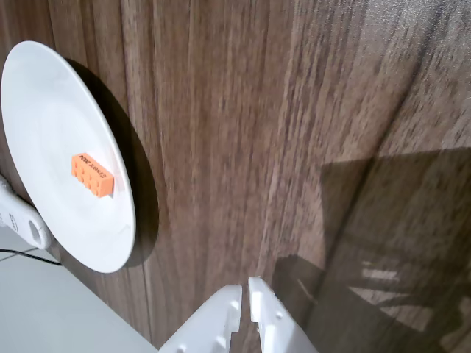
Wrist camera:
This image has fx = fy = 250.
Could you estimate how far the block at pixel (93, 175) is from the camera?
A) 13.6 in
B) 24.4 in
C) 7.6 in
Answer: C) 7.6 in
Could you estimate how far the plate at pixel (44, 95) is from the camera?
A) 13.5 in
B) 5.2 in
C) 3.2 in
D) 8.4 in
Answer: D) 8.4 in
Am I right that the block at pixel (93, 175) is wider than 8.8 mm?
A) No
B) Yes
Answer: B) Yes
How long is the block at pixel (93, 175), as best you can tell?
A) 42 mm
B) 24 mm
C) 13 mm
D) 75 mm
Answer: A) 42 mm
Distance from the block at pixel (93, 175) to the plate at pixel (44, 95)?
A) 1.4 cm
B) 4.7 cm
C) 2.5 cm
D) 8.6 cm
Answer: D) 8.6 cm
